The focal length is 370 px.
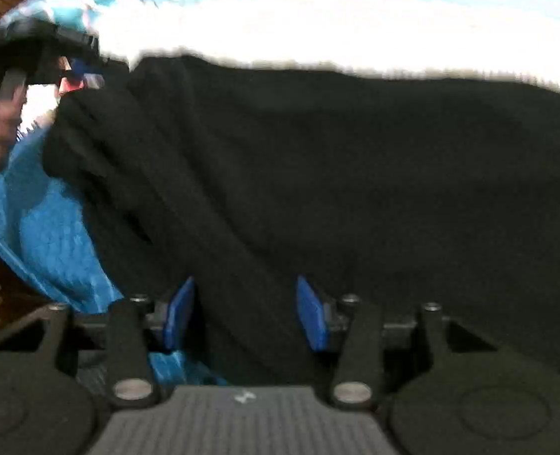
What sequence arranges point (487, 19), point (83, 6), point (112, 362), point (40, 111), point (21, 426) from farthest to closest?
point (83, 6), point (40, 111), point (487, 19), point (112, 362), point (21, 426)

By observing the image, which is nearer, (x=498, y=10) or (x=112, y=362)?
(x=112, y=362)

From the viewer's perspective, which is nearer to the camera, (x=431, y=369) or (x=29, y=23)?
(x=431, y=369)

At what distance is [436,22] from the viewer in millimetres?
336

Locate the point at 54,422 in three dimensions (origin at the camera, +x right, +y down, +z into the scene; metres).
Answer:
(-0.033, 0.031, 0.043)

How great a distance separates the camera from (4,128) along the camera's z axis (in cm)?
23.0

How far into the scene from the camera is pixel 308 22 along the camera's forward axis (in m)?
0.39

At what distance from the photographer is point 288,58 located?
35.2cm

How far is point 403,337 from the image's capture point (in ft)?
0.28

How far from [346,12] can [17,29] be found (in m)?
0.36

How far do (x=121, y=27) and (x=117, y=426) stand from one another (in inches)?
29.13

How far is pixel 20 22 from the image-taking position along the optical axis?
215mm

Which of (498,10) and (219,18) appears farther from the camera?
(219,18)

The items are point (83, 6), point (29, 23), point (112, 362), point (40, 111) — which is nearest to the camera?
point (112, 362)

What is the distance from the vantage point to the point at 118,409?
0.05 m

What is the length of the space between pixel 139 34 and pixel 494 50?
53.7 cm

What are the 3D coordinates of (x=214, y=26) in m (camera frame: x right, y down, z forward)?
(-0.087, -0.276, 0.456)

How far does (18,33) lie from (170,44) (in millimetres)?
274

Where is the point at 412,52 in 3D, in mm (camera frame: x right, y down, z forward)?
(131, -163, 314)

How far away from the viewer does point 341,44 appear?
0.35 meters

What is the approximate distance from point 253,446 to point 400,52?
0.35 m

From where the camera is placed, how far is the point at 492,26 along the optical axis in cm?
30.8

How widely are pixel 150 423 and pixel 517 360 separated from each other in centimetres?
6.9
